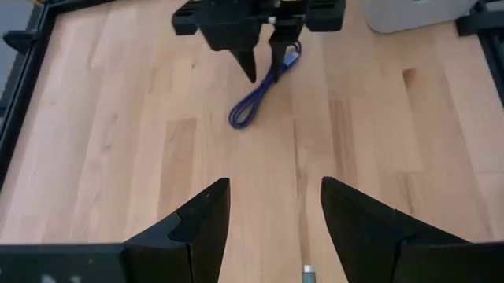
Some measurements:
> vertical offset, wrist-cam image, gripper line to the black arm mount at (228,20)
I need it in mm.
Up 79 millimetres.
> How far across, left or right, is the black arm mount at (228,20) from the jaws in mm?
Left 31 millimetres.
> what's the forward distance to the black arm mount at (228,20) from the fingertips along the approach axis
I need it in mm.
126 millimetres.
